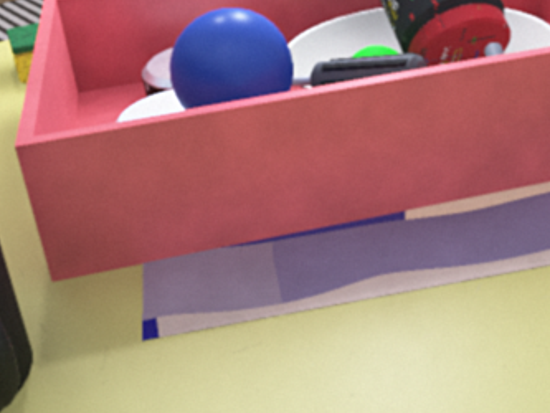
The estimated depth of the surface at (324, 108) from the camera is 443 millimetres.
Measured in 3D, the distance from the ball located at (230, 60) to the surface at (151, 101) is 110 millimetres.
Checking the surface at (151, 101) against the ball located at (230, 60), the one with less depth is the ball located at (230, 60).
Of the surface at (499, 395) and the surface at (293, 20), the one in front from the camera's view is the surface at (499, 395).
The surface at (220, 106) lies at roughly 438 millimetres from the camera.
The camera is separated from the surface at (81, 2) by 650 millimetres.
